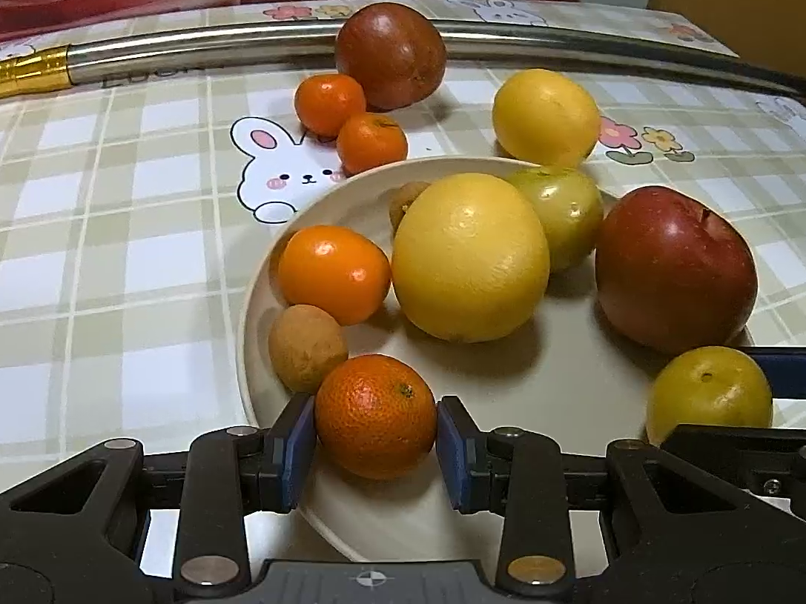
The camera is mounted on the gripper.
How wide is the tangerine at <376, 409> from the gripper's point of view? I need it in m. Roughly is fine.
About 0.03 metres across.
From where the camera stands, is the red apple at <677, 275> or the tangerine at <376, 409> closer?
I'd say the tangerine.
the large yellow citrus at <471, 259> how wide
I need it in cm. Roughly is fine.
Maybe 5 centimetres.
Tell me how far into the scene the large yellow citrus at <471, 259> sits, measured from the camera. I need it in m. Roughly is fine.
Roughly 0.17 metres.
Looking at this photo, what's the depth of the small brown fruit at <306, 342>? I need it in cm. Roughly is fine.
Roughly 17 centimetres.
